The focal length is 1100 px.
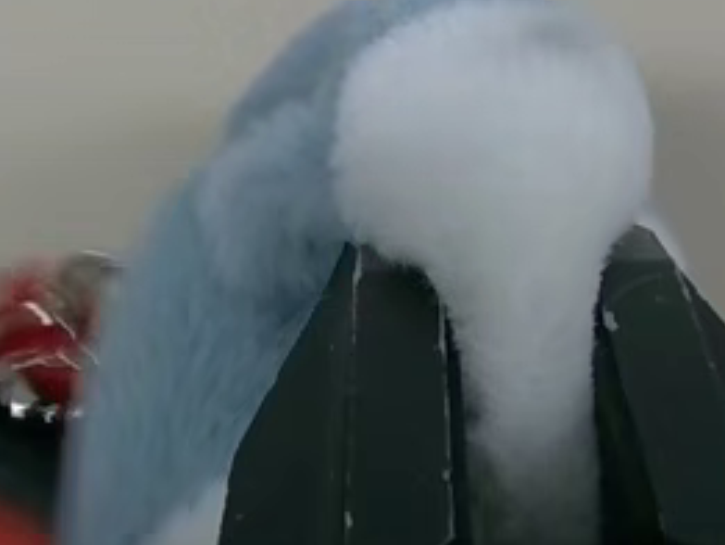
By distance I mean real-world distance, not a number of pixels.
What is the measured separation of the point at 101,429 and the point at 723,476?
0.06m

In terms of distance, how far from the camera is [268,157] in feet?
0.31

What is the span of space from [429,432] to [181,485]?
0.04m

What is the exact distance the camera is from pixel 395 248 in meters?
0.08

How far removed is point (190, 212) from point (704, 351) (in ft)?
0.17

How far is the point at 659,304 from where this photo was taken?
0.242 feet

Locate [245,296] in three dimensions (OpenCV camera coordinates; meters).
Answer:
(-0.010, 0.002, 0.095)

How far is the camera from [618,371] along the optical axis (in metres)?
0.07

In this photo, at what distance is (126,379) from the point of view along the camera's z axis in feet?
0.34

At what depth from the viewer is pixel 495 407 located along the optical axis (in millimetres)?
73

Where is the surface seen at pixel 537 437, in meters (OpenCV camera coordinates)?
(0.011, 0.011, 0.073)

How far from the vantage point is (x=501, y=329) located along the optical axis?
2.89 inches

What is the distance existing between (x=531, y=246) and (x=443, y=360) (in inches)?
0.41

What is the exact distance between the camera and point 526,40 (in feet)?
0.26

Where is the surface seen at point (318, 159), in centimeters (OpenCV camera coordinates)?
(-0.4, -0.9, 8.8)

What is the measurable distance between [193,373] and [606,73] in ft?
0.14

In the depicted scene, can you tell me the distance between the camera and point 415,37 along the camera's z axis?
0.08 meters

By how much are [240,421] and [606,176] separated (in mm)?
36
